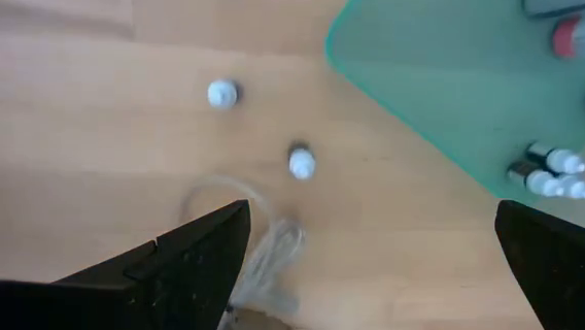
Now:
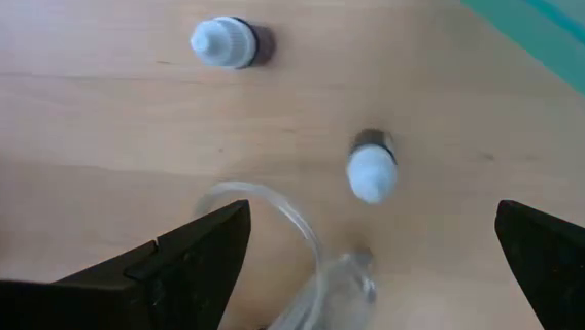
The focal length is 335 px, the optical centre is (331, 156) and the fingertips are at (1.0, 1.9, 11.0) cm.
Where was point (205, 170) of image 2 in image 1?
[190, 171]
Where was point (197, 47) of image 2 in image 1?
[213, 99]
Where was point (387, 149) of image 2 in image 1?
[309, 153]
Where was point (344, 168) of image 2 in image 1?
[284, 165]
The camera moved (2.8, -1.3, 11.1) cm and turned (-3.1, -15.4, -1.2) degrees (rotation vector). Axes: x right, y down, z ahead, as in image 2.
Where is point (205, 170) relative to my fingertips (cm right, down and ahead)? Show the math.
In image 1: (190, 171)
Lens distortion: small
Corrected for the turn = (190, 171) rotated by (3.1, 15.4, 1.2) degrees = (287, 151)
Disparity in x = 287 − 205 = 82 px
Pixels from centre = 287 − 331 = -44 px
Depth = (focal length × move right − pixels from centre × move ahead) ÷ disparity = (335 × 2.8 − (-44) × 11.1) ÷ 82 = (938 − (-488.4)) ÷ 82 = 1426.4 ÷ 82 = 17.4 cm
Right of the camera = (x − centre x) × depth ÷ focal length = (205 − 331) × 17.4 ÷ 335 = -6.5 cm
Down from the camera = (y − centre y) × depth ÷ focal length = (170 − 156) × 17.4 ÷ 335 = 0.7 cm
Offset = (right, down, depth) − fingertips = (-6.5, 0.7, 17.4) − (1.0, 1.9, 11.0) = (-7.5, -1.2, 6.4) cm
Between the fingers? no
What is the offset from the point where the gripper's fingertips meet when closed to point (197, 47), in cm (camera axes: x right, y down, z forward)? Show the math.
In image 1: (213, 99)
Lens distortion: small
Corrected for the turn = (213, 99) rotated by (3.1, 15.4, 1.2) degrees = (308, 82)
Disparity in x = 308 − 197 = 111 px
Pixels from centre = 308 − 331 = -23 px
Depth = (focal length × move right − pixels from centre × move ahead) ÷ disparity = (335 × 2.8 − (-23) × 11.1) ÷ 111 = (938 − (-255.3)) ÷ 111 = 1193.3 ÷ 111 = 10.8 cm
Right of the camera = (x − centre x) × depth ÷ focal length = (197 − 331) × 10.8 ÷ 335 = -4.3 cm
Down from the camera = (y − centre y) × depth ÷ focal length = (47 − 156) × 10.8 ÷ 335 = -3.5 cm
Offset = (right, down, depth) − fingertips = (-4.3, -3.5, 10.8) − (1.0, 1.9, 11.0) = (-5.3, -5.4, -0.2) cm
Between the fingers? no
